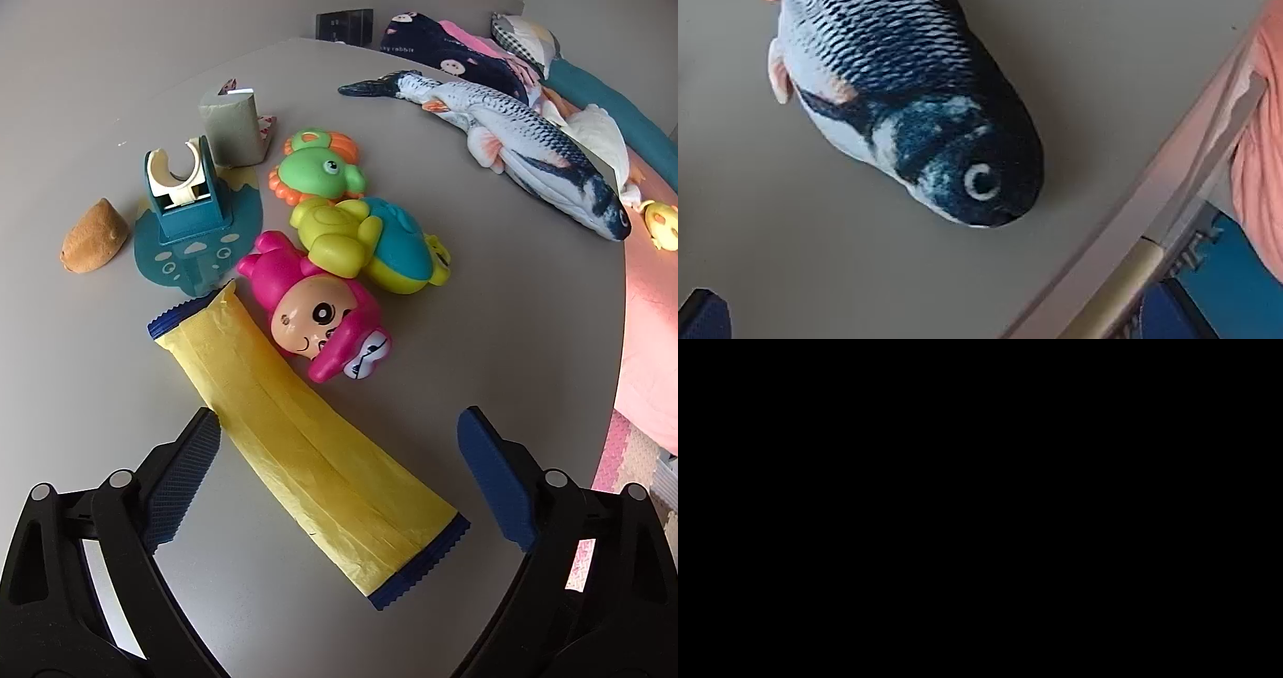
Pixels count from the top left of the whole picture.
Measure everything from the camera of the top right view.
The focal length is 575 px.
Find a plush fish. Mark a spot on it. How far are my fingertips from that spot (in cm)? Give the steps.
Where the fingertips would meet: pixel (940, 296), depth ≈ 12.9 cm
Plush fish: pixel (897, 71), depth ≈ 21.3 cm
Forward = object depth - fingertip depth = 21.3 - 12.9 = 8.4 cm
Right of the fingertips ≈ -1.5 cm
Down from the fingertips ≈ -6.2 cm
Straight-line distance = √(forward² + right² + down²) = √(8.4² + (-1.5)² + (-6.2)²) = 10.5 cm
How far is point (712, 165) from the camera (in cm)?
26.0
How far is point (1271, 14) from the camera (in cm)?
61.2
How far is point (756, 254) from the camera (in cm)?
23.1
